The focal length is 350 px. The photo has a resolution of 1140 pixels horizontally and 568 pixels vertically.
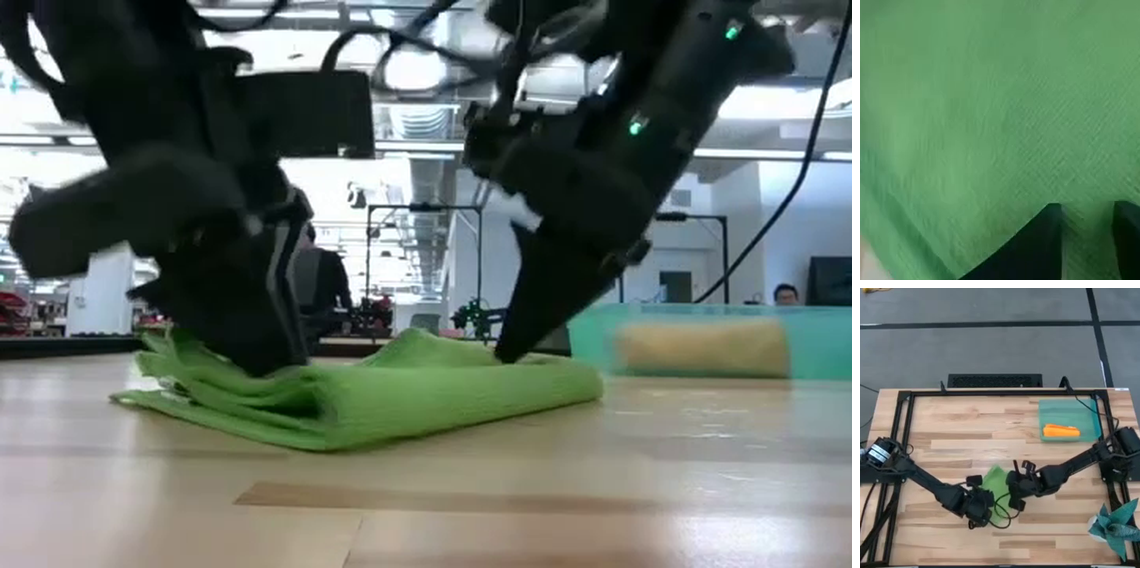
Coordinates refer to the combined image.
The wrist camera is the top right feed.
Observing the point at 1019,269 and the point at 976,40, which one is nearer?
the point at 1019,269

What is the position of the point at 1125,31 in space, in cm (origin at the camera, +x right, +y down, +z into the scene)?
(4.1, -3.6, 11.1)

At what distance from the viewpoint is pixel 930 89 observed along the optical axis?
0.131m

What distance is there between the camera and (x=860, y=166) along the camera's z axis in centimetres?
13.5

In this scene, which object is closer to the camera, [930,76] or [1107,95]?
[1107,95]

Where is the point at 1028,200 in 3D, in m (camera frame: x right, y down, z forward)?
(0.009, 0.020, 0.112)

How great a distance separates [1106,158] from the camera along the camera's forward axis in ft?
0.346

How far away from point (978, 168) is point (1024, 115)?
2.3cm

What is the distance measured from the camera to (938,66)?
13.2cm

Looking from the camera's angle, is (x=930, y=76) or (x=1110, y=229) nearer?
(x=1110, y=229)

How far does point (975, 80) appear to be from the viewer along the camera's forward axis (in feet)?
0.413

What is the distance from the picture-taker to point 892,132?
0.436 feet

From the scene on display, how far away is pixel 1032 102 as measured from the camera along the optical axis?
117 mm

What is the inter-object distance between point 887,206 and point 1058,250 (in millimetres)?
70

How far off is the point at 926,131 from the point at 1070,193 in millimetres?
56

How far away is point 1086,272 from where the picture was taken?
101mm
